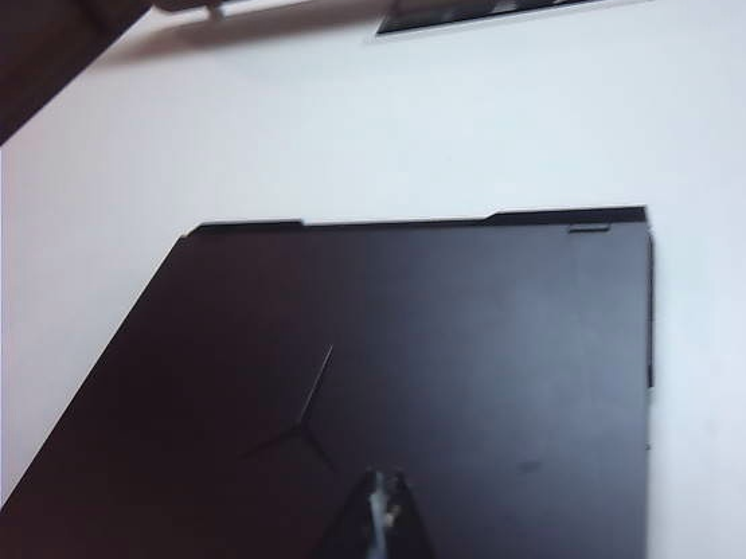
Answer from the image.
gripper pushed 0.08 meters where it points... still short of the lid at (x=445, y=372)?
yes
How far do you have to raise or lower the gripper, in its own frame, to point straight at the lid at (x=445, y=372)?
down: 0.158 meters
